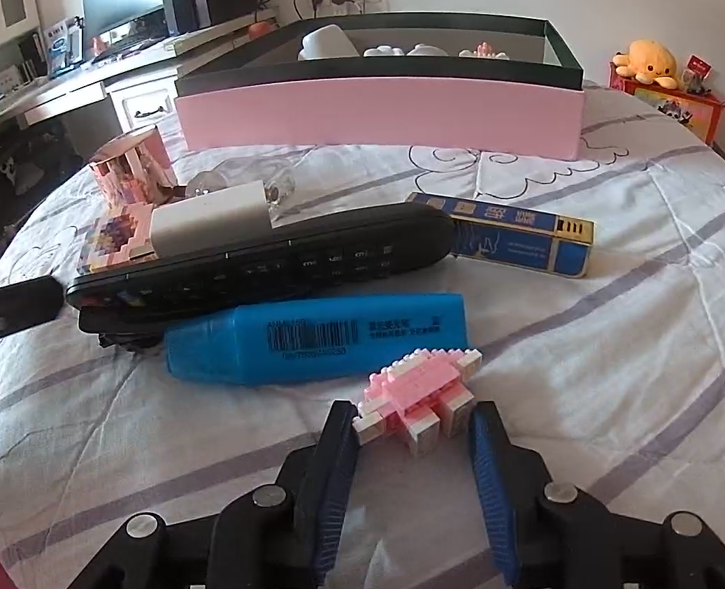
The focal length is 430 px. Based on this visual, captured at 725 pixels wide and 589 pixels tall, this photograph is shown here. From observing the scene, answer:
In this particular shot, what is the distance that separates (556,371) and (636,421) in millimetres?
31

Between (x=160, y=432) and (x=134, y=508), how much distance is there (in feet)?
0.09

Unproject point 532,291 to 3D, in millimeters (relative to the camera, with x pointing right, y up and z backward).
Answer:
(64, 2, -154)

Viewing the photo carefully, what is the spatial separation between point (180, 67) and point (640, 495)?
3.905 ft

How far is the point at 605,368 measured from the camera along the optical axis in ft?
0.40

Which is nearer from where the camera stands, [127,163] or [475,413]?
[475,413]

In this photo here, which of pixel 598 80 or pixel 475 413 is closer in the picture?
pixel 475 413

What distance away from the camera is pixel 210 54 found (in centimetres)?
101.4

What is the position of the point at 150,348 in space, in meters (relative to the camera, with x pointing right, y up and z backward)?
(-0.085, -0.021, -0.157)

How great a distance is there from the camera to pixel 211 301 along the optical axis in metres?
0.15

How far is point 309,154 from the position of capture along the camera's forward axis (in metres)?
0.27

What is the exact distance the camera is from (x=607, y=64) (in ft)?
3.43

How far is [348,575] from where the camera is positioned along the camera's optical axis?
0.292 ft

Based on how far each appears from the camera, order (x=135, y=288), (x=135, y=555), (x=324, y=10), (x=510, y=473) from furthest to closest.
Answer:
(x=324, y=10), (x=135, y=288), (x=510, y=473), (x=135, y=555)

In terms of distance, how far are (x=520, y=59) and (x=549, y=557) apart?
0.47m

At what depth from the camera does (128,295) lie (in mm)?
140

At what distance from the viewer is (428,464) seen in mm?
110
